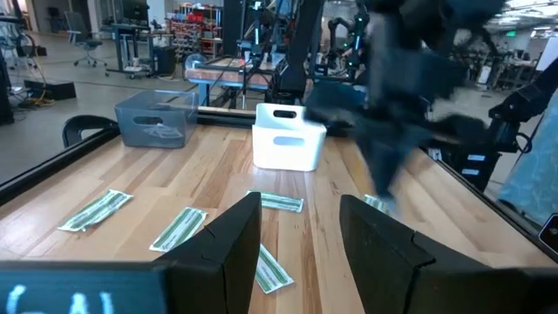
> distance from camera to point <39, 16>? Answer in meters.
roughly 4.287 meters
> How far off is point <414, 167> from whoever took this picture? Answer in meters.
roughly 0.616 meters
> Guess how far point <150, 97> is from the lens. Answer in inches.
roughly 27.3 inches
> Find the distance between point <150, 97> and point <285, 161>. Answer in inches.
roughly 15.7 inches
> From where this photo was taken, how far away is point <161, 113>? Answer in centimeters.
roughly 54.1 centimeters
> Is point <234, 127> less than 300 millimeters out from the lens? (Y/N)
N
